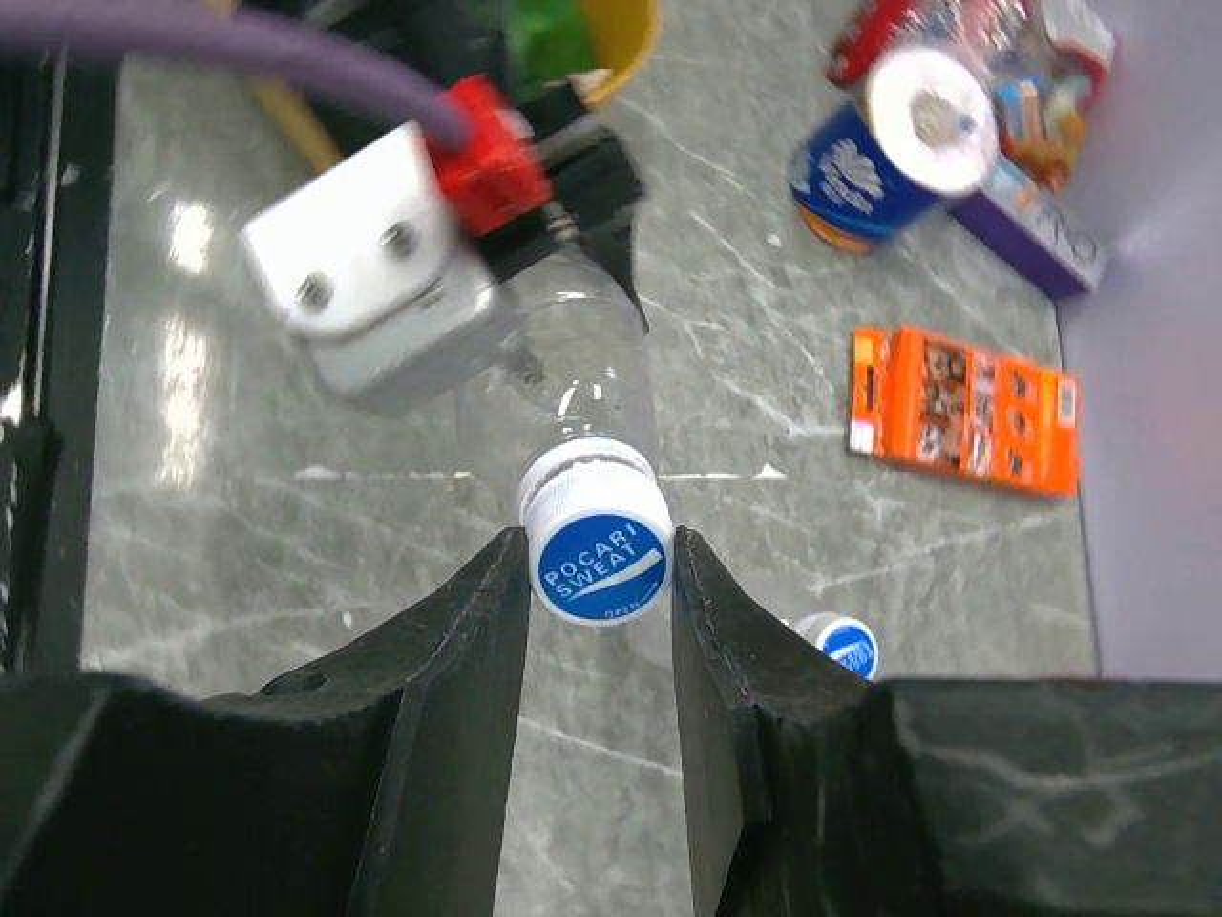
Operator: Determine the 3D coordinates of the bottle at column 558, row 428 in the camera frame, defined as x right, y down, z forward, and express them in metres.
Robot: [-0.015, -0.006, 0.171]
